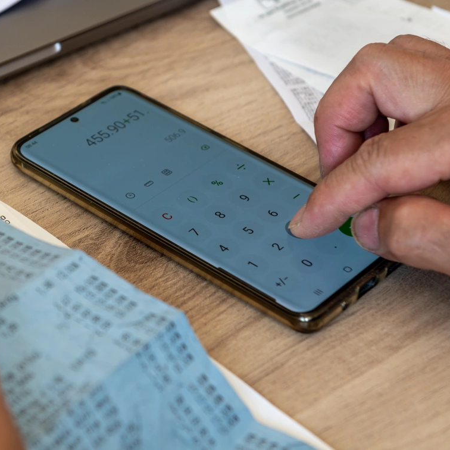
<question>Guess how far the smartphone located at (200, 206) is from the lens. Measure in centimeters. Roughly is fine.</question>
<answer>41 cm from the camera.</answer>
